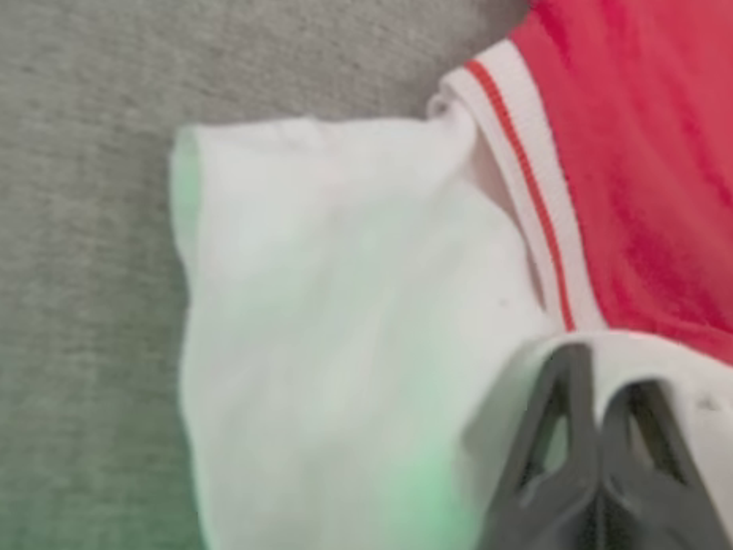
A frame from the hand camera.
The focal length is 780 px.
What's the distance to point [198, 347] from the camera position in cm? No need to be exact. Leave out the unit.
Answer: 11
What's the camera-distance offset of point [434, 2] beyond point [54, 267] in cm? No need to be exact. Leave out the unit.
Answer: 4
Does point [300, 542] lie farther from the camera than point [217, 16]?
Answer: no
